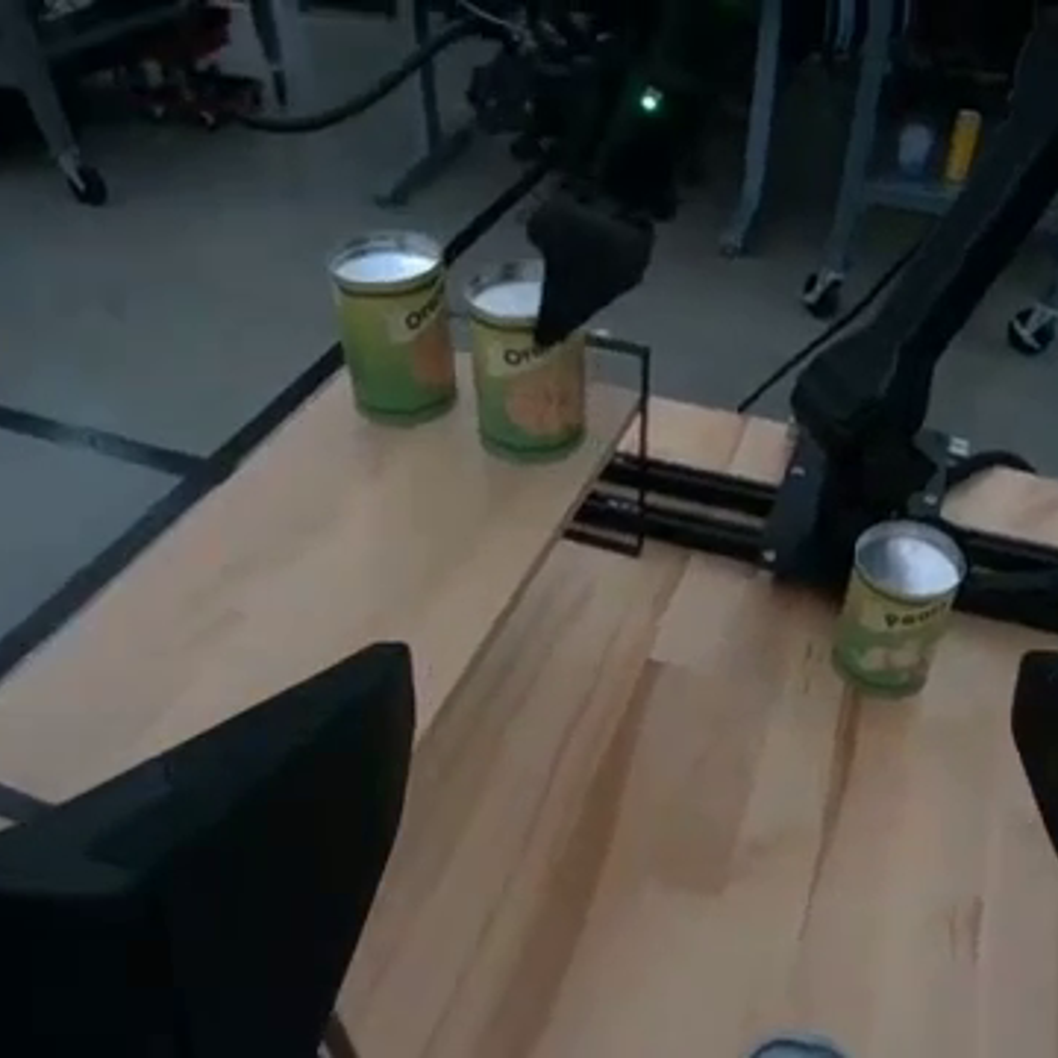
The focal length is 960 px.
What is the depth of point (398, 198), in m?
3.28
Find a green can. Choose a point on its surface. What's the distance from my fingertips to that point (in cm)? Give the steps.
Where the fingertips would meet: at (737, 704), depth ≈ 11.0 cm
Green can: at (530, 380), depth ≈ 53.3 cm
Ahead = object depth − fingertip depth = 53.3 − 11.0 = 42.3 cm
Right of the fingertips ≈ -7.7 cm
Down from the fingertips ≈ -10.7 cm
Distance = √(ahead² + right² + down²) = √(42.3² + (-7.7)² + (-10.7)²) = 44.3 cm
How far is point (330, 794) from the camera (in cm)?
8.3
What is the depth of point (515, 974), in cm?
49.3
